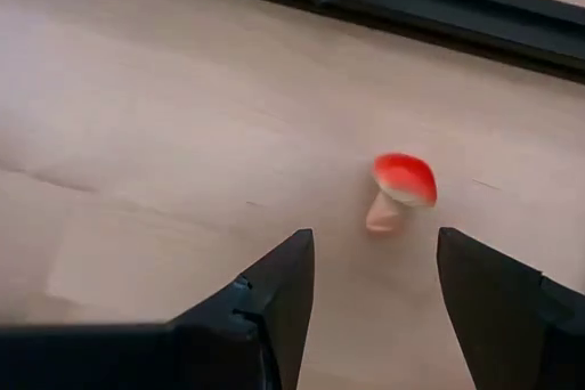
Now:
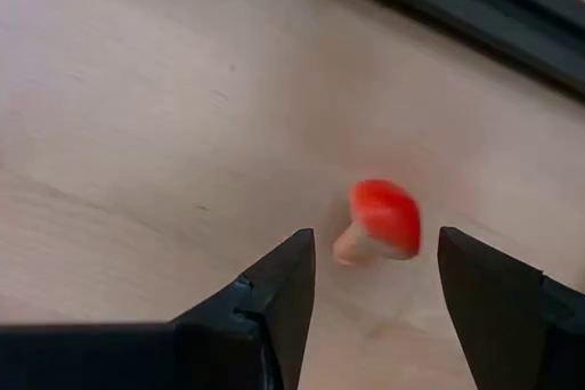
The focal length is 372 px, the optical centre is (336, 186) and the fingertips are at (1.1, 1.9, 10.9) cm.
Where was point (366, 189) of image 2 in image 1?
[387, 157]
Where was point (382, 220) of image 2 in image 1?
[402, 182]
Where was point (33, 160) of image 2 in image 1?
[124, 184]
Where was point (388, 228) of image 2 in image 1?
[408, 187]
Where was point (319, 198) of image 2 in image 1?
[351, 177]
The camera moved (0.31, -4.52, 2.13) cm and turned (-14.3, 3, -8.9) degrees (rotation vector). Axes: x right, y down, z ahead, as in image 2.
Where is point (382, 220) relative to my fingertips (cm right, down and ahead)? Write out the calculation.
In image 1: (402, 182)
Lens distortion: small
Without the rotation = (402, 182) rotated by (14.3, -3, 8.9) degrees = (391, 97)
Disparity in y = 97 - 220 = -123 px
Pixels from centre = 97 - 186 = -89 px
Depth = (focal length * move down - pixels from centre * move ahead) / disparity = (372 * (-4.52) - (-89) * 2.13) / (-123) = (-1681.44 - (-189.57)) / (-123) = -1491.87 / (-123) = 12.1 cm
Right of the camera = (x - centre x) * depth / focal length = (382 - 336) * 12.1 / 372 = 1.5 cm
Down from the camera = (y - centre y) * depth / focal length = (220 - 186) * 12.1 / 372 = 1.1 cm
From the fingertips = (right, down, depth) - fingertips = (1.5, 1.1, 12.1) - (1.1, 1.9, 10.9) = (0.4, -0.8, 1.2) cm
Is that point where the fingertips would close? maybe
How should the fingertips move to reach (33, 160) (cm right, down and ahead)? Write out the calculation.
In image 1: (124, 184)
Lens distortion: small
Without the rotation = (124, 184) rotated by (14.3, -3, 8.9) degrees = (97, 50)
Disparity in y = 50 - 160 = -110 px
Pixels from centre = 50 - 186 = -136 px
Depth = (focal length * move down - pixels from centre * move ahead) / disparity = (372 * (-4.52) - (-136) * 2.13) / (-110) = (-1681.44 - (-289.68)) / (-110) = -1391.76 / (-110) = 12.7 cm
Right of the camera = (x - centre x) * depth / focal length = (33 - 336) * 12.7 / 372 = -10.3 cm
Down from the camera = (y - centre y) * depth / focal length = (160 - 186) * 12.7 / 372 = -0.9 cm
From the fingertips = (right, down, depth) - fingertips = (-10.3, -0.9, 12.7) - (1.1, 1.9, 10.9) = (-11.4, -2.8, 1.8) cm
Is that point where the fingertips would close? no
